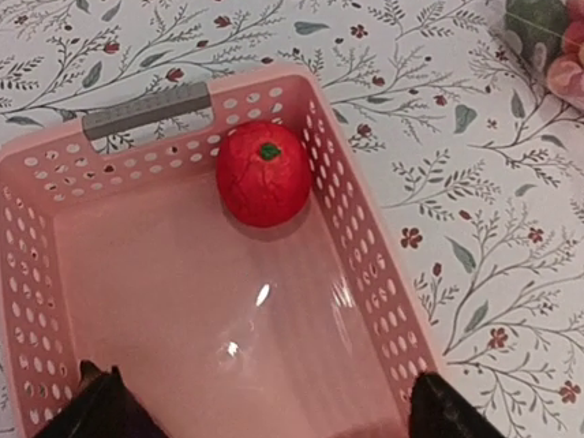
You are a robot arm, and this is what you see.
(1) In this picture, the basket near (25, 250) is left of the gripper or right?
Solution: Confirmed: left.
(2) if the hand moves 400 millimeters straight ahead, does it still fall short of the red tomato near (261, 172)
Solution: no
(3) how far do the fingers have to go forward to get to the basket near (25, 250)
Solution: Around 5.8 inches forward.
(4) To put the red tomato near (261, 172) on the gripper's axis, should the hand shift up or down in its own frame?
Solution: You'd move down.
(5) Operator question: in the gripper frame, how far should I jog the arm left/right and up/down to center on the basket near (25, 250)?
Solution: You'd move 5.9 inches left and 2.9 inches down.
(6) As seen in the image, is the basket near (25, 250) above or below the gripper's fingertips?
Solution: In the image, the basket near (25, 250) is above the gripper's fingertips.
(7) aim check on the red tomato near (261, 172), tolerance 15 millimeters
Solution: no
